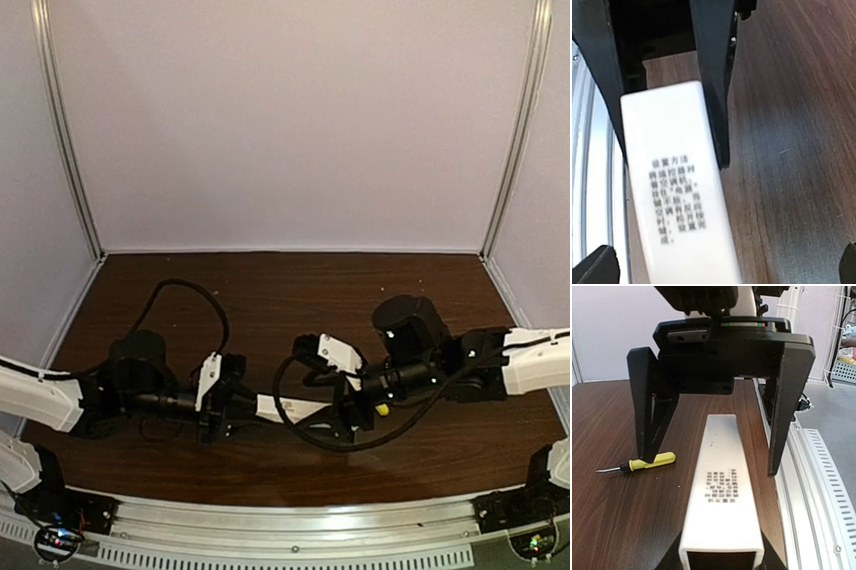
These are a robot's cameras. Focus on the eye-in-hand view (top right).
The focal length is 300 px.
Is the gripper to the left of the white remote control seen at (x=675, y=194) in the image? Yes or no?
No
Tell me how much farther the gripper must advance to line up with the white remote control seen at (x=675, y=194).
5mm
